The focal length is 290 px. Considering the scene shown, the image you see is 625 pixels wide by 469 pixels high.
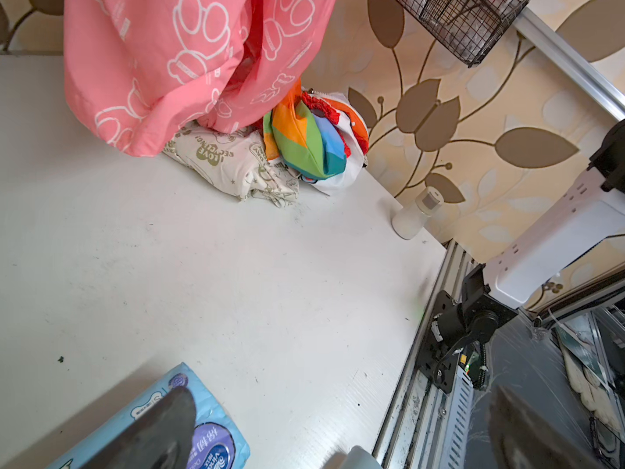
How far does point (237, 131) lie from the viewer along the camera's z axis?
479 millimetres

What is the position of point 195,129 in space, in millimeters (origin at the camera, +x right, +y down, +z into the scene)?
(-178, -152, 476)

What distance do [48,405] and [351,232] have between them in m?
0.44

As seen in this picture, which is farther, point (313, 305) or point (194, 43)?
point (313, 305)

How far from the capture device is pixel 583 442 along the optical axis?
20.56 inches

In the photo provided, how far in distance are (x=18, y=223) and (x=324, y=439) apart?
15.46 inches

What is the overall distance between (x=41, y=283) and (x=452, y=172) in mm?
740

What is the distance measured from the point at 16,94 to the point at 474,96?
764mm

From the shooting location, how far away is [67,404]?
272 millimetres

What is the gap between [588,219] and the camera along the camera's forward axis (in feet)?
1.00

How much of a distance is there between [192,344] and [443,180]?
0.64 meters

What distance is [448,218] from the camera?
0.74 metres

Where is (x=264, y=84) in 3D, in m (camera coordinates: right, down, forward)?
(-0.059, -0.178, 0.382)

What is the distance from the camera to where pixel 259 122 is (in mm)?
508

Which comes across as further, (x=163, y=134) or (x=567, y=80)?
(x=567, y=80)

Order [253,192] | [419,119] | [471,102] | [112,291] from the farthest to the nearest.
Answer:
1. [419,119]
2. [471,102]
3. [253,192]
4. [112,291]

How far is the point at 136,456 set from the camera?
0.235 feet

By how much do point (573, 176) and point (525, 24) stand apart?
0.972ft

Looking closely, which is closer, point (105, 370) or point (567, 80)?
point (105, 370)

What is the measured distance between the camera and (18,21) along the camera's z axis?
18.10 inches

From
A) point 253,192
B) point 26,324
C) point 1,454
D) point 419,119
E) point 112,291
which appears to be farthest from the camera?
point 419,119

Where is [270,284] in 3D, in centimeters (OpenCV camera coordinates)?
(-5.7, 6.6, 42.5)

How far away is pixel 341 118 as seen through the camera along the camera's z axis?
53.3 centimetres
